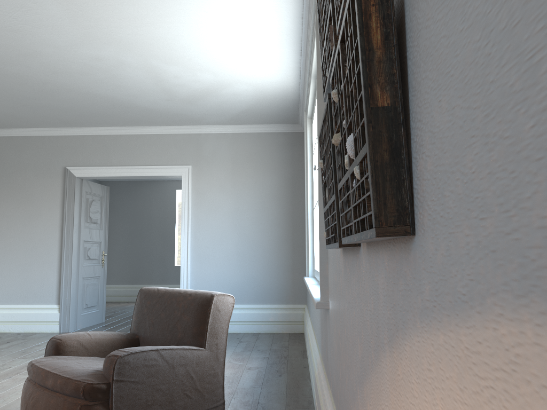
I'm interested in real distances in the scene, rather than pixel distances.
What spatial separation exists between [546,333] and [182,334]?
256 cm

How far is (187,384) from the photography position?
247 cm

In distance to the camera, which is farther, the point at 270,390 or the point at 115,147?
the point at 115,147

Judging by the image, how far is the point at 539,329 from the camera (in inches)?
13.4

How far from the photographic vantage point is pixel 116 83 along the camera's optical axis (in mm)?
4806

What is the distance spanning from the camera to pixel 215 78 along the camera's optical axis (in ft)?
15.4

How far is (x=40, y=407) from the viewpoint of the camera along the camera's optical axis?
2261 mm

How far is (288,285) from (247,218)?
103 centimetres

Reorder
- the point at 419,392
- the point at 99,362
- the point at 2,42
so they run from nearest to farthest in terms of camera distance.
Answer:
the point at 419,392 < the point at 99,362 < the point at 2,42

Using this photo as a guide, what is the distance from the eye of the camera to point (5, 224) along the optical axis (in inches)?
253

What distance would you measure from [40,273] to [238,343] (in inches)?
116

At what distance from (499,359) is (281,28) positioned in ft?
11.7

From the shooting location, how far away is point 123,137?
650cm

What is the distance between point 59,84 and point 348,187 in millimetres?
4621

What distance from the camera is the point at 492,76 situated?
0.42 metres

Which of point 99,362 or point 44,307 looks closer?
point 99,362

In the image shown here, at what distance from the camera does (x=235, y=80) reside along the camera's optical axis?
475 cm

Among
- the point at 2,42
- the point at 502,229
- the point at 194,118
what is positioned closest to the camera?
the point at 502,229

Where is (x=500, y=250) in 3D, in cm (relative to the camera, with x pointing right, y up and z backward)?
(19, -4, -40)

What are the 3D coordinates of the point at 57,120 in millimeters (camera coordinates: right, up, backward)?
(-2791, 1050, -6134)

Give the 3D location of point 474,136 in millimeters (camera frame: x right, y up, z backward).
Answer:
(194, 63, -457)

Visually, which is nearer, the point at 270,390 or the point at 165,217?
the point at 270,390

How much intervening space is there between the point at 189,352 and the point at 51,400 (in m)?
0.68
